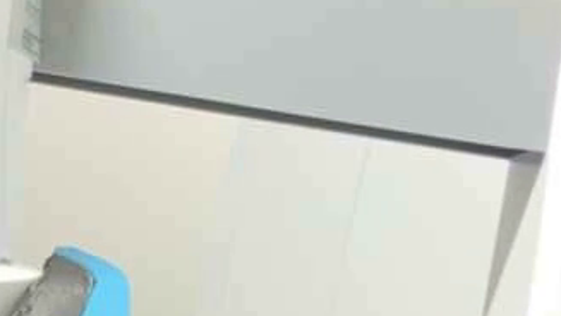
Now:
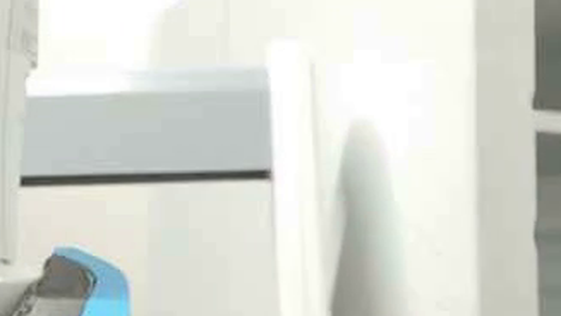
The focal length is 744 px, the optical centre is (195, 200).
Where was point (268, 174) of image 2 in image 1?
[531, 153]
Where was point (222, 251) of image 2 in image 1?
[346, 200]
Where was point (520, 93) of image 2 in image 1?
out of view
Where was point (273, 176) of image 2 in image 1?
[545, 167]
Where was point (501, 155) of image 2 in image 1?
out of view
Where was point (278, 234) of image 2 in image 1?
[536, 279]
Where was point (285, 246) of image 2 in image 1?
[547, 306]
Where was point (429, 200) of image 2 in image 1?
out of view
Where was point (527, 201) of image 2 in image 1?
out of view
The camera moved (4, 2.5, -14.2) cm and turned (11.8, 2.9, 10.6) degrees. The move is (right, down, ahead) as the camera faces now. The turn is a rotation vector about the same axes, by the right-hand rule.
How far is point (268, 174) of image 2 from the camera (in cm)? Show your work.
Match in image 1: (531, 153)
Lens distortion: small
Without the rotation = (531, 153) rotated by (-11.8, -2.9, -10.6) degrees = (487, 249)
Disparity in x = 487 - 268 = 219 px
Pixels from centre = 487 - 195 = 292 px
Depth = (focal length · move right - pixels from centre · move ahead) / disparity = (744 · 4 - 292 · (-14.2)) / 219 = (2976 - (-4146.4)) / 219 = 7122.4 / 219 = 32.5 cm
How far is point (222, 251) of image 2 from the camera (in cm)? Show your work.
Match in image 1: (346, 200)
Lens distortion: small
Without the rotation = (346, 200) rotated by (-11.8, -2.9, -10.6) degrees = (321, 329)
Disparity in x = 321 - 222 = 99 px
Pixels from centre = 321 - 195 = 126 px
Depth = (focal length · move right - pixels from centre · move ahead) / disparity = (744 · 4 - 126 · (-14.2)) / 99 = (2976 - (-1789.2)) / 99 = 4765.2 / 99 = 48.1 cm
